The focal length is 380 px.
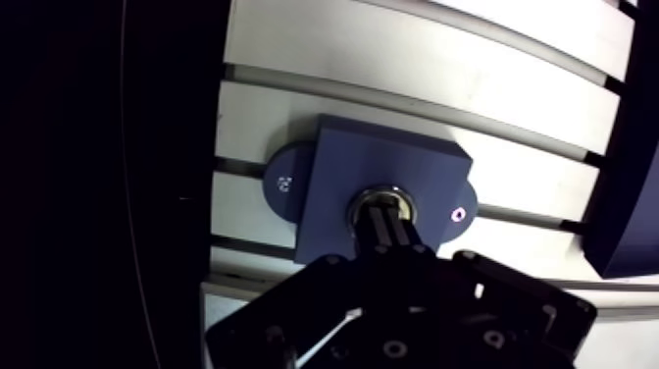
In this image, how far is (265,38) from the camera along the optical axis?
168 millimetres

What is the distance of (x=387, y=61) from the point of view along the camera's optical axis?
6.78 inches

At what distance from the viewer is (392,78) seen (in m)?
0.176

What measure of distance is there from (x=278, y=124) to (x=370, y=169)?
5.2 cm

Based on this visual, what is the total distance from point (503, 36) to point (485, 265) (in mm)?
124

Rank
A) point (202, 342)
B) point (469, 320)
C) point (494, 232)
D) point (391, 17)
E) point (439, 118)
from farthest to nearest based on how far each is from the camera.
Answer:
point (202, 342) > point (494, 232) > point (439, 118) > point (391, 17) > point (469, 320)

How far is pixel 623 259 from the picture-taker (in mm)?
213

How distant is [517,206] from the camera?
208mm

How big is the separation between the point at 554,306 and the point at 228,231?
173mm

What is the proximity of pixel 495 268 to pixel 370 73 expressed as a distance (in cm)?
10.7

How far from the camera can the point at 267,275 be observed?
231 millimetres

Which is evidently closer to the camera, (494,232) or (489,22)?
(489,22)

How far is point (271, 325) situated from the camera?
0.328ft

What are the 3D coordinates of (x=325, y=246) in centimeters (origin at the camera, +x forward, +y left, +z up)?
(19.0, -0.5, -3.0)

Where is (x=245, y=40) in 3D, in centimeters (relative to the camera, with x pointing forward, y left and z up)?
(16.8, 3.3, 7.0)

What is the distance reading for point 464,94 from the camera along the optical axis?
178 mm

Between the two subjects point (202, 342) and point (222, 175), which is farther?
point (202, 342)
